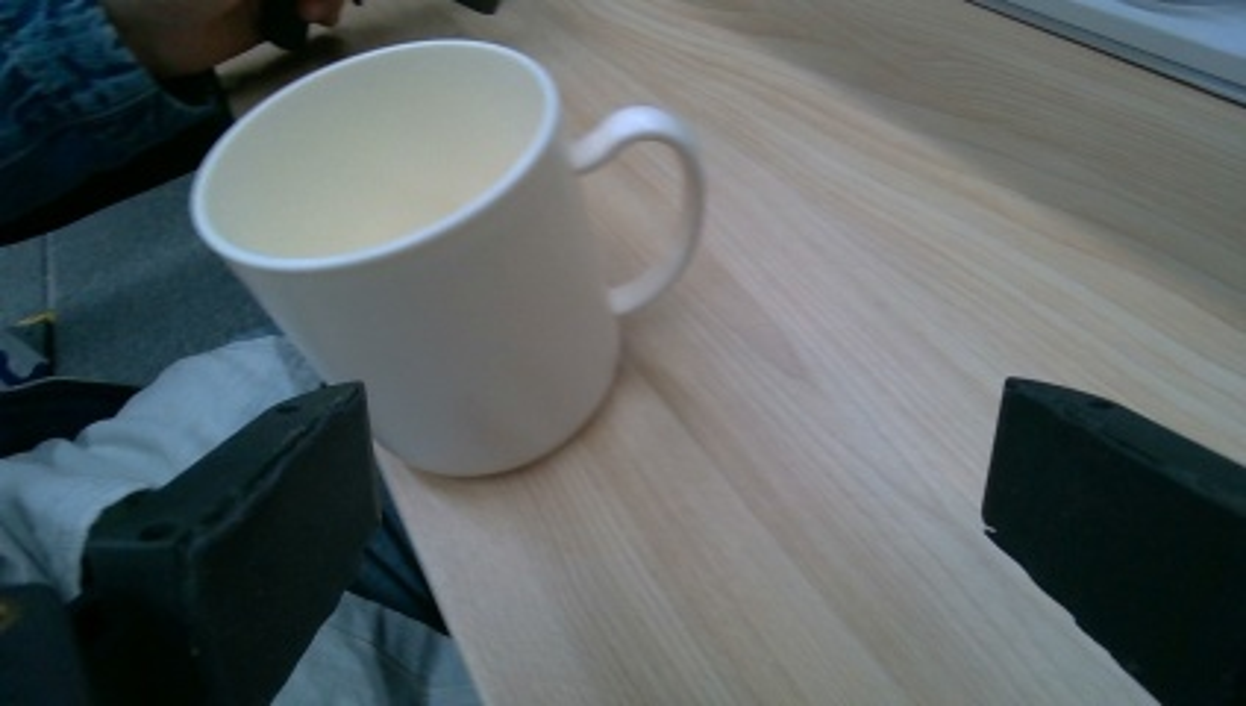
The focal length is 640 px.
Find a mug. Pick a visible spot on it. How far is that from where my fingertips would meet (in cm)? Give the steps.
Where the fingertips would meet: pixel (672, 389), depth ≈ 11.2 cm
Mug: pixel (418, 251), depth ≈ 12.5 cm
Forward = object depth - fingertip depth = 12.5 - 11.2 = 1.3 cm
Right of the fingertips ≈ -4.8 cm
Down from the fingertips ≈ -2.6 cm
Straight-line distance = sqrt(forward^2 + right^2 + down^2) = sqrt(1.3^2 + (-4.8)^2 + (-2.6)^2) = 5.6 cm
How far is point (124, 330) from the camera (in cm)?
111.9
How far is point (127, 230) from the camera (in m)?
1.283
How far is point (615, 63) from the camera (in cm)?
30.9
